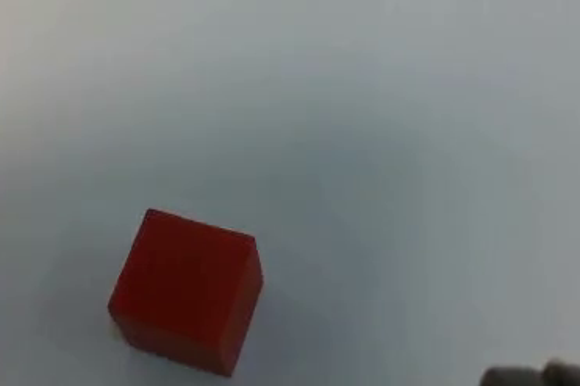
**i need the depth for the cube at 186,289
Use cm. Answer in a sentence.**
The camera sees the cube at 186,289 at a depth of 39.1 cm.

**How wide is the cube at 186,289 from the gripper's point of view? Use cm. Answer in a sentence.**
To grasp the cube at 186,289, the gripper must open about 6.3 cm.

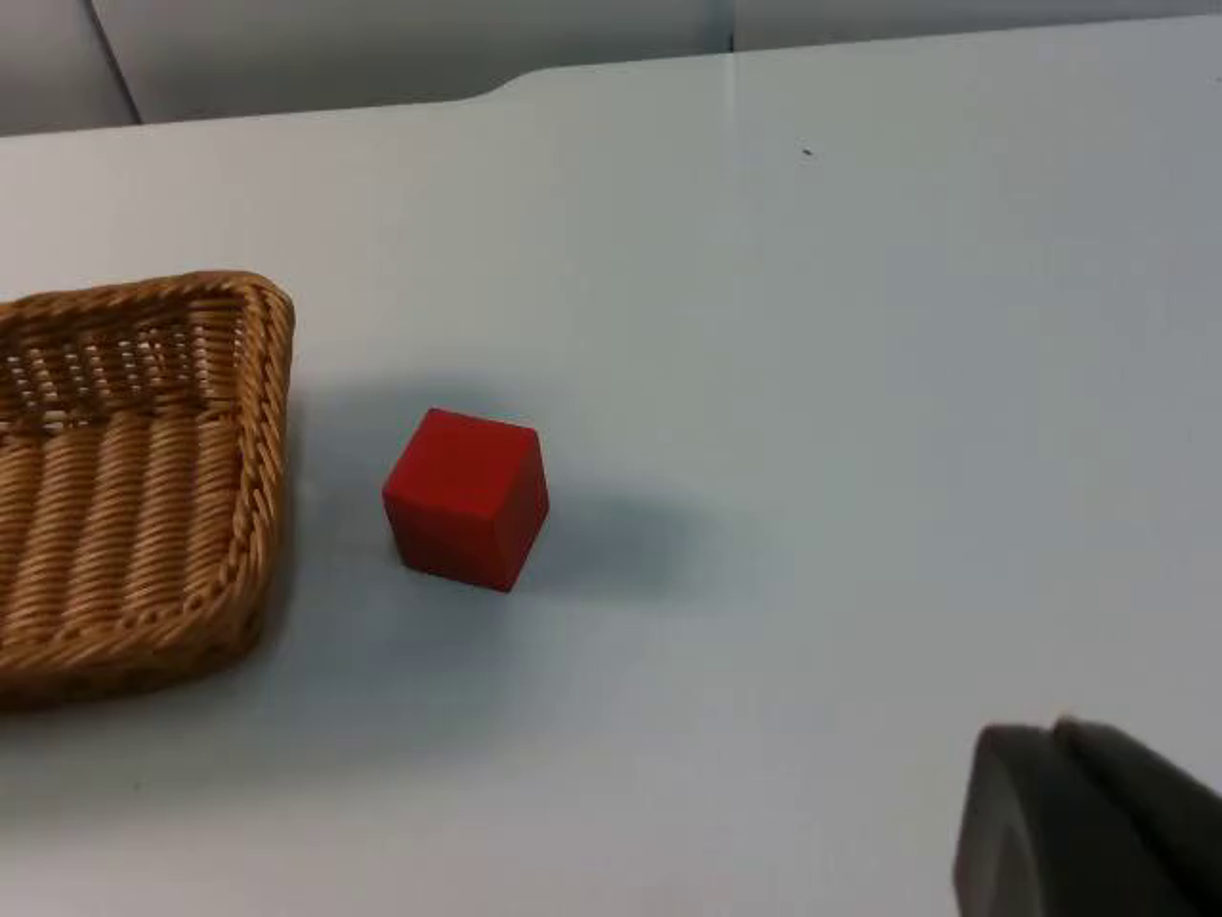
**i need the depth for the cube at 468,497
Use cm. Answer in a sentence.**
The camera sees the cube at 468,497 at a depth of 45.6 cm.

